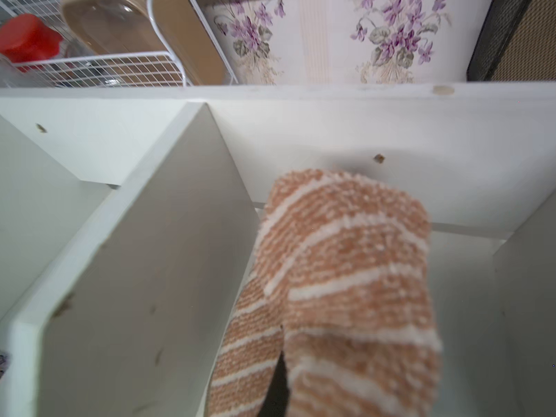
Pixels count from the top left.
Prompt: i need the depth for the brown striped cloth at <348, 270>
Response: Approximately 0.056 m

Prompt: Roughly how far is the spot at pixel <332, 141> from the brown striped cloth at <348, 270> in the actual scene?
Response: Approximately 0.081 m

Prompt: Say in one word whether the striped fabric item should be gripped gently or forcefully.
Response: Gently

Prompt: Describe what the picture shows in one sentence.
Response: A striped fabric item is held above an open white compartment, with a wire rack and floral wallpaper behind it.

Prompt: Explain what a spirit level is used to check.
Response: A spirit level is used to check whether a surface is perfectly horizontal or vertical.

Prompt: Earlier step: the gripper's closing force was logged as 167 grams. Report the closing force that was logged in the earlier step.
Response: The logged closing force was 167 grams.

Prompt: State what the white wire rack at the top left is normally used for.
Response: Holding or storing items

Prompt: Does the spot at pixel <332, 141> appear closer to the camera than the spot at pixel <325, 214> in this picture? (yes/no)
Response: No

